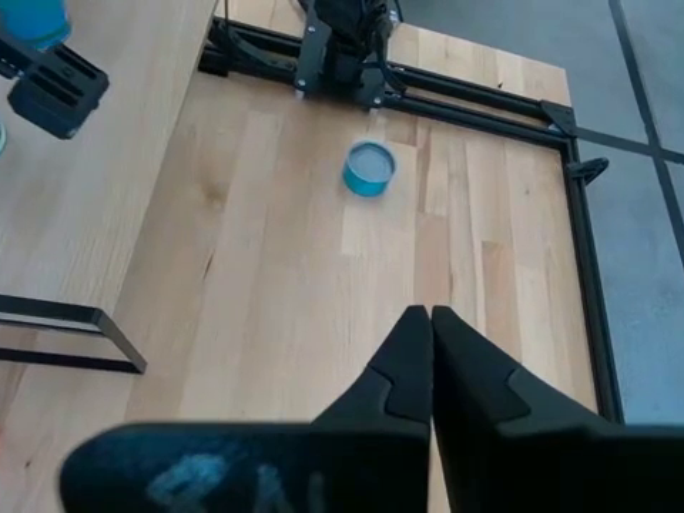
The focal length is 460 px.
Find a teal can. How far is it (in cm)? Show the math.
Pixel: (369, 168)
Edge pixels: (356, 194), (381, 144)
Size in pixels = sqrt((381 - 356)**2 + (194 - 144)**2) = 56 px
True size ~ 7.4 cm
Depth = focal length * true size / size in pixels = 460 * 7.4 / 56 = 60.8 cm
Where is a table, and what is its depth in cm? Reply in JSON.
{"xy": [392, 264], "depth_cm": 57.0}
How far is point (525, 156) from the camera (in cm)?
71.2
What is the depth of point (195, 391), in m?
0.45
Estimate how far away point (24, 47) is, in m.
0.24
